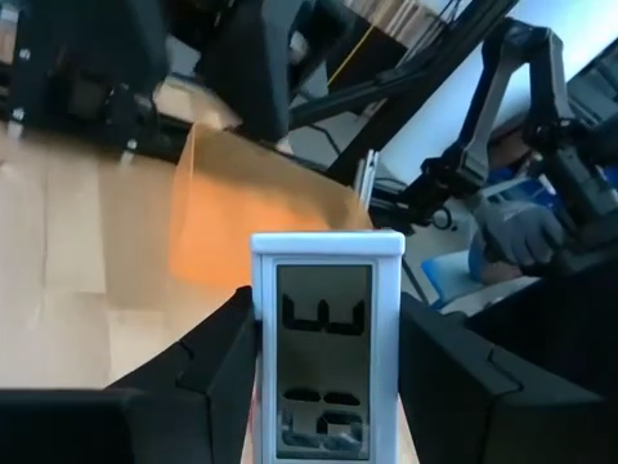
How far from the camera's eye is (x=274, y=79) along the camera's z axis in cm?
14.7

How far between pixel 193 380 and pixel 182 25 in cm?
17.1

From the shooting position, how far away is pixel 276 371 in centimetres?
9.7

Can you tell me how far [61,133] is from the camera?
1.327 ft

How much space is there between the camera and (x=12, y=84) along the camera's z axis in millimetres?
384

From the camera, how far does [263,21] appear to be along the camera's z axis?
0.508 ft

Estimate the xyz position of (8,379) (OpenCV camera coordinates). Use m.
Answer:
(-0.193, 0.095, 0.252)

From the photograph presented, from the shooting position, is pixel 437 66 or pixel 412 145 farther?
pixel 412 145

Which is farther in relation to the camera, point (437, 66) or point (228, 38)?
point (437, 66)

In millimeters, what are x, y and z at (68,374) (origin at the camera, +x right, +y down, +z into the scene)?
(-167, 99, 276)

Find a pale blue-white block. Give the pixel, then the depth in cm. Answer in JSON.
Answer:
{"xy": [326, 348], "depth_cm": 9.6}

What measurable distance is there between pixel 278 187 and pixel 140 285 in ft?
0.83

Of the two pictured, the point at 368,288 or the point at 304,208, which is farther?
the point at 304,208

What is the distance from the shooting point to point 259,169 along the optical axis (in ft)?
1.75

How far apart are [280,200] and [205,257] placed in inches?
8.67

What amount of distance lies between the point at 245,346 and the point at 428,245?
2979mm

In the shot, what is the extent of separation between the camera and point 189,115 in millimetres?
590

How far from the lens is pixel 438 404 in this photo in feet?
0.25
